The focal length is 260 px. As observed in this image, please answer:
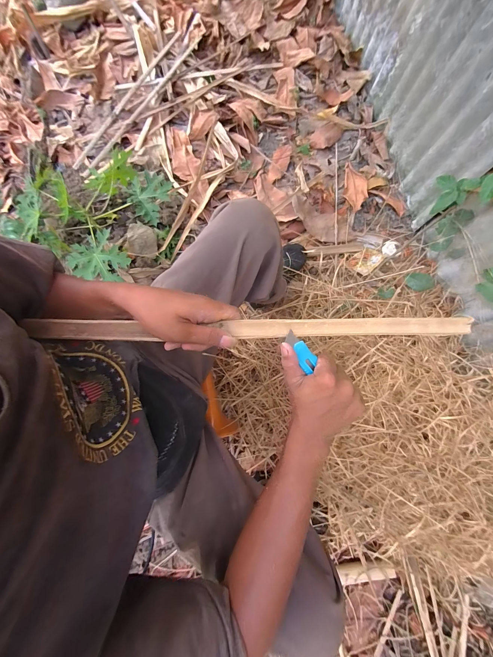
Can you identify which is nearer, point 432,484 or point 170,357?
point 170,357

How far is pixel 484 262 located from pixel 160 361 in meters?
0.84

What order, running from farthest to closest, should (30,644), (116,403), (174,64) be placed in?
(174,64) > (116,403) > (30,644)

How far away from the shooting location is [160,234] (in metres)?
0.83

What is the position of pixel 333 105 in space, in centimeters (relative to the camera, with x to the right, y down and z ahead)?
(33.7, -87.0, 100.6)

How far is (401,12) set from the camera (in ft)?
2.67

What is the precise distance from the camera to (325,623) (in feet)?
0.95

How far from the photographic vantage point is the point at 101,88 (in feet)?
3.41

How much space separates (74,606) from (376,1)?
5.470 ft

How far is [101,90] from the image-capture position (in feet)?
3.37

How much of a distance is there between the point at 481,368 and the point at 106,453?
2.563 ft

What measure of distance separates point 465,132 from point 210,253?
781 millimetres

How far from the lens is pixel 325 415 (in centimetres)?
31.1

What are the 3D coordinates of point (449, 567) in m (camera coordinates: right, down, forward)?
(0.468, 0.553, 0.597)

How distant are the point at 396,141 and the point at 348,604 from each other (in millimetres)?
1424

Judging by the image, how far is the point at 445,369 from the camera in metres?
0.60

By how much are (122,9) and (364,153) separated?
3.779 ft

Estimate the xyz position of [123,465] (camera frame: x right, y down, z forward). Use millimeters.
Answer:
(-160, 180, 339)

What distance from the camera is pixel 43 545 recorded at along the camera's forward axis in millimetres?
197

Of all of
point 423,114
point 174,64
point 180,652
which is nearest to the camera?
point 180,652

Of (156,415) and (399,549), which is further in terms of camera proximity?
(399,549)

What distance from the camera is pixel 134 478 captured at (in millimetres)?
337
